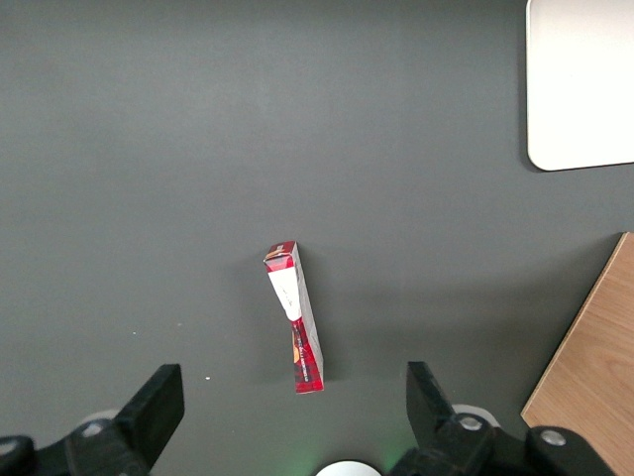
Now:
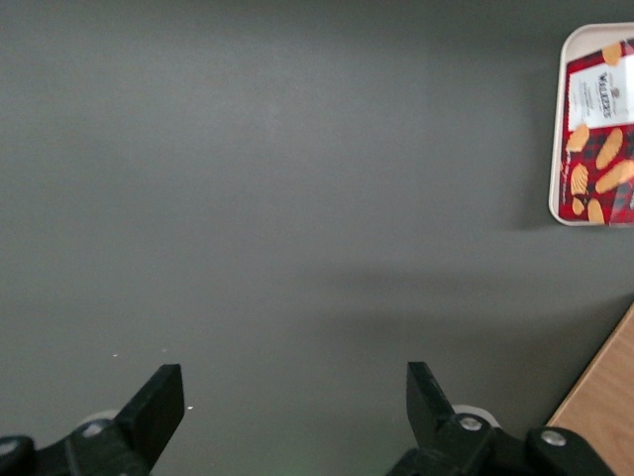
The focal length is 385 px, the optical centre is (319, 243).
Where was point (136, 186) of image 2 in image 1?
[142, 171]
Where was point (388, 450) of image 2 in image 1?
[399, 405]
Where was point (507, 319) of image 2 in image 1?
[500, 268]
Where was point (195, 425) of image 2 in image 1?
[214, 395]
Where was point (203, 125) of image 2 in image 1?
[200, 108]
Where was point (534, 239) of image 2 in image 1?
[518, 188]
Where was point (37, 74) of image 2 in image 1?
[45, 75]
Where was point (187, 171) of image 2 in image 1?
[188, 152]
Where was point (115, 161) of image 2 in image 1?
[121, 148]
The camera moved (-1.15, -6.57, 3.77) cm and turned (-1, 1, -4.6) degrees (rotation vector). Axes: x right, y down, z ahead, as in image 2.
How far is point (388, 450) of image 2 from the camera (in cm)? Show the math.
In image 1: (399, 405)
Lens distortion: small
Corrected for the turn = (399, 405) rotated by (1, -1, 4.6) degrees = (379, 402)
Shift in y = 402 − 450 = -48 px
Pixels from centre = 402 − 243 = 159 px
Depth = (focal length × move down − pixels from centre × move ahead) / shift = (385 × (-6.57) − 159 × 3.77) / (-48) = (-2529.45 − 599.43) / (-48) = -3128.88 / (-48) = 65.2 cm
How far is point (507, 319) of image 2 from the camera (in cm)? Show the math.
In image 1: (500, 268)
Lens distortion: small
Corrected for the turn = (500, 268) rotated by (1, -1, 4.6) degrees = (489, 275)
Shift in y = 275 − 319 = -44 px
Pixels from centre = 275 − 243 = 32 px
Depth = (focal length × move down − pixels from centre × move ahead) / shift = (385 × (-6.57) − 32 × 3.77) / (-44) = (-2529.45 − 120.64) / (-44) = -2650.09 / (-44) = 60.2 cm
